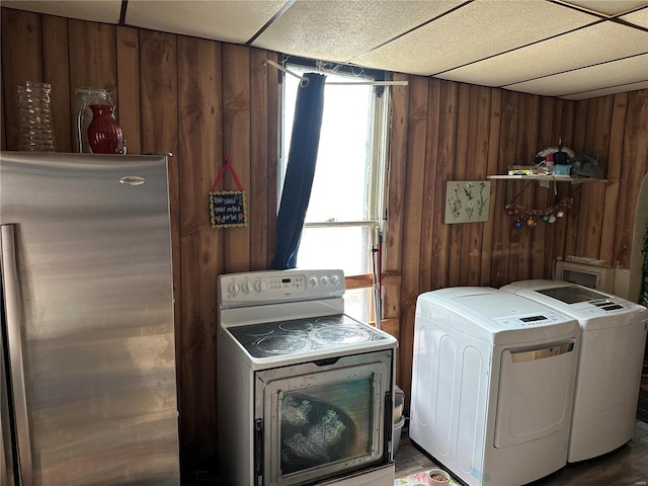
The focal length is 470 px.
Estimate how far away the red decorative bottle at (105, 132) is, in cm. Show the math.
Endpoints: (106, 104), (106, 154)
Real size ≈ 18.9 cm
Size in the image = 154 − 104 = 50 px
Depth = focal length × real size / size in the image = 470 × 18.9 / 50 = 177.7 cm
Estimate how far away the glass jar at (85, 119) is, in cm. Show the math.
Endpoints: (90, 87), (91, 152)
Real size ≈ 27.4 cm
Size in the image = √((91 − 90)² + (152 − 87)²) = 65 px
Depth = focal length × real size / size in the image = 470 × 27.4 / 65 = 198.1 cm
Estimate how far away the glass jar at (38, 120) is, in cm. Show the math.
Endpoints: (34, 81), (37, 151)
Real size ≈ 27.2 cm
Size in the image = √((37 − 34)² + (151 − 81)²) = 70 px
Depth = focal length × real size / size in the image = 470 × 27.2 / 70 = 182.6 cm
